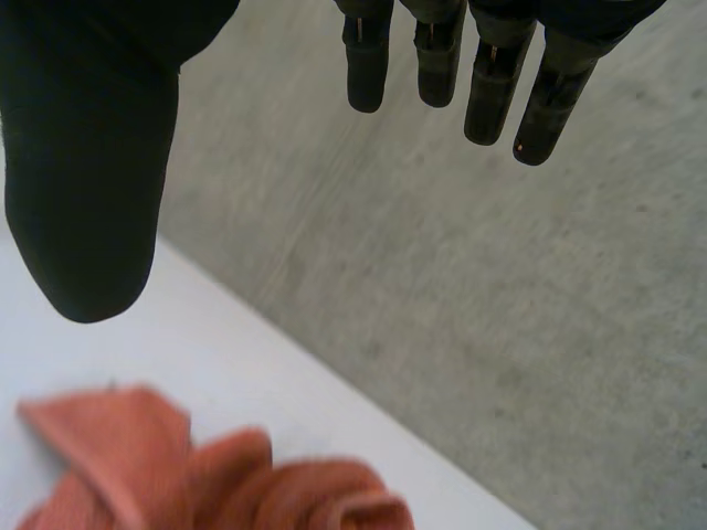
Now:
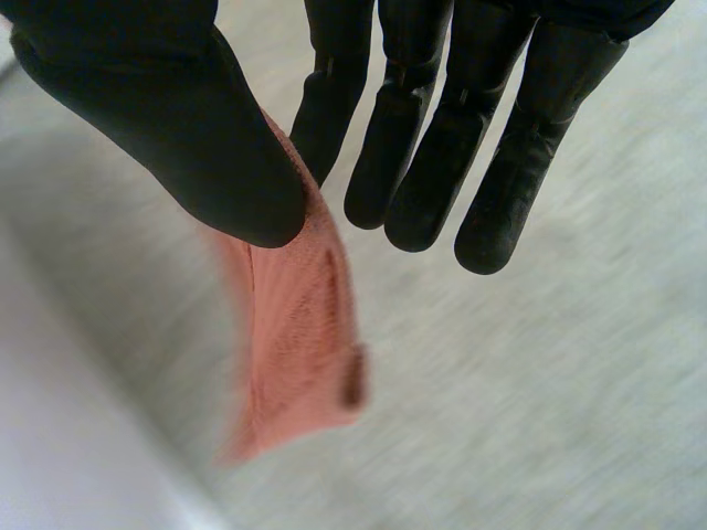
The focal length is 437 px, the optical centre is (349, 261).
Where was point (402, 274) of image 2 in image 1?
[486, 161]
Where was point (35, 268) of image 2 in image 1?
[162, 234]
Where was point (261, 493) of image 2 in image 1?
[403, 368]
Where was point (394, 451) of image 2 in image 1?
[510, 313]
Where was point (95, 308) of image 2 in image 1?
[222, 255]
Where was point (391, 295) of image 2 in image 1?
[480, 183]
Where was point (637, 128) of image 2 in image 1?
out of view
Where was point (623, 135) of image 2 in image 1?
out of view
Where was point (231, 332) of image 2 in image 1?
[344, 248]
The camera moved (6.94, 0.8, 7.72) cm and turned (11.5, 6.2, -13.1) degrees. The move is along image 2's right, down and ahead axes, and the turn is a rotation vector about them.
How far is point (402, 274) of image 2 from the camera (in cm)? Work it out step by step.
Same point in image 1: (486, 161)
Lens distortion: small
With the camera's turn undone = (486, 161) rotated by (-11.5, -6.2, 13.1) degrees = (442, 278)
Shift in x = 442 − 402 = 40 px
Pixels from centre = 442 − 349 = 93 px
Depth = (focal length × move right − pixels from centre × move ahead) ÷ shift = (437 × 6.94 − 93 × 7.72) ÷ 40 = (3032.78 − 717.96) ÷ 40 = 2314.82 ÷ 40 = 57.9 cm
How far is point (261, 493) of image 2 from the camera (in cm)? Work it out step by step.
Same point in image 1: (403, 368)
Lens distortion: small
With the camera's turn undone = (403, 368) rotated by (-11.5, -6.2, 13.1) degrees = (320, 471)
Shift in x = 320 − 261 = 59 px
Pixels from centre = 320 − 349 = -29 px
Depth = (focal length × move right − pixels from centre × move ahead) ÷ shift = (437 × 6.94 − (-29) × 7.72) ÷ 59 = (3032.78 − (-223.88)) ÷ 59 = 3256.66 ÷ 59 = 55.2 cm
